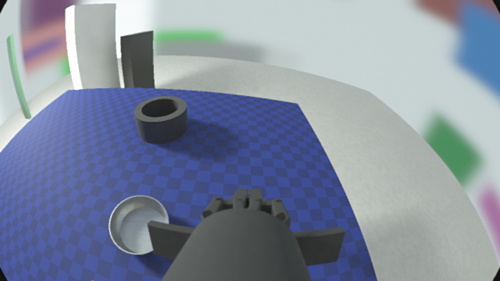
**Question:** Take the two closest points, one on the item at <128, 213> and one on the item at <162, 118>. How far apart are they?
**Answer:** 13 cm

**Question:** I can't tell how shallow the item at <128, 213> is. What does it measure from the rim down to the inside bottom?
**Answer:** 2 cm

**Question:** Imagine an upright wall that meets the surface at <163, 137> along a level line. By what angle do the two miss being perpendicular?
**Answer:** 90 degrees

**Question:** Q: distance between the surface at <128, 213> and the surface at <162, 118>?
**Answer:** 16 cm

